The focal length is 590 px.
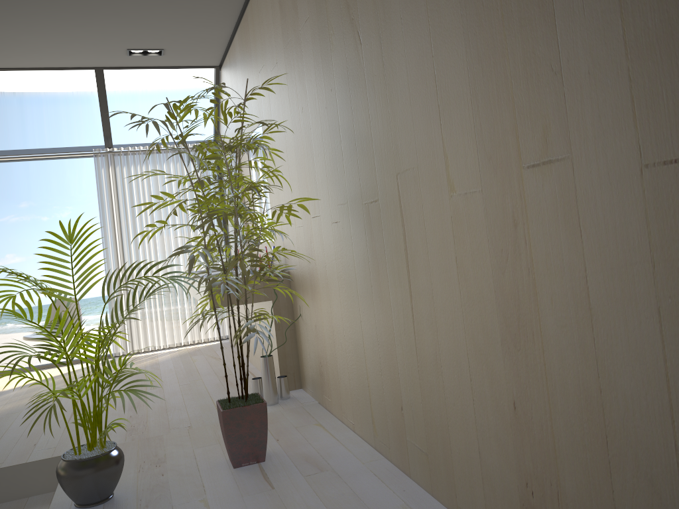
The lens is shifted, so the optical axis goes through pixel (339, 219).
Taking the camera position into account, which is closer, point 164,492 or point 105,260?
point 164,492

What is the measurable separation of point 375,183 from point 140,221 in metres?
4.23

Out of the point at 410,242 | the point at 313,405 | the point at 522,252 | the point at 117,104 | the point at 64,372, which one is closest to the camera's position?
the point at 522,252

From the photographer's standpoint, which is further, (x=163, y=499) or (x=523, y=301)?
(x=163, y=499)

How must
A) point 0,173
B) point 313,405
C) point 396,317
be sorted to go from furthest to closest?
point 0,173 → point 313,405 → point 396,317

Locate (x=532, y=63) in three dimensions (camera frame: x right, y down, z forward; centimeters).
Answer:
(45, -37, 138)

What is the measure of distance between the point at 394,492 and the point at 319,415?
3.57ft

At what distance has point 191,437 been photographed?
3094 mm

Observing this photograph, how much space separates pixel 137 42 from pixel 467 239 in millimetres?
4059

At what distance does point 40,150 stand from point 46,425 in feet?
10.3

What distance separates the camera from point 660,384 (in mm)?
1117

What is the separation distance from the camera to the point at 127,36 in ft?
15.5

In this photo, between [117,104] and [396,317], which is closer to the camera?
[396,317]

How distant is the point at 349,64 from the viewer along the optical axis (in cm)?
249

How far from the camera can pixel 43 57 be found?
500 cm

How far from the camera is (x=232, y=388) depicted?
406 cm

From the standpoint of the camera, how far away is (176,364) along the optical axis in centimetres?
520

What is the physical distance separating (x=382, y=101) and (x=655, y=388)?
4.58ft

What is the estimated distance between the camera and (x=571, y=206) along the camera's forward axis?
4.26 ft

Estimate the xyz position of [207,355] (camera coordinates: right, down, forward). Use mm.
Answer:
(-1229, 1267, 5455)

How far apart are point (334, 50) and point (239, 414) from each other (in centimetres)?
167

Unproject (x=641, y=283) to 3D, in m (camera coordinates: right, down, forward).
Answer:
(0.59, 0.12, 1.14)

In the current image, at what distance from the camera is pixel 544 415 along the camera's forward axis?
1.46 m
